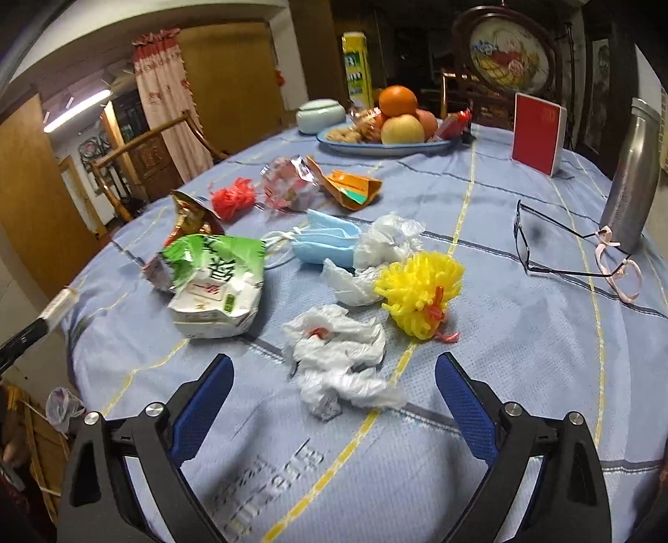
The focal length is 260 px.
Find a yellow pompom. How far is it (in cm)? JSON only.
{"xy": [418, 289], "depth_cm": 13.2}
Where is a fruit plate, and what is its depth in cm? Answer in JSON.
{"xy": [363, 149], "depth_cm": 39.3}
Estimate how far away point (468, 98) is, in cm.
39.6
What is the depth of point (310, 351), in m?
0.13
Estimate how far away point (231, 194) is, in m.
0.29
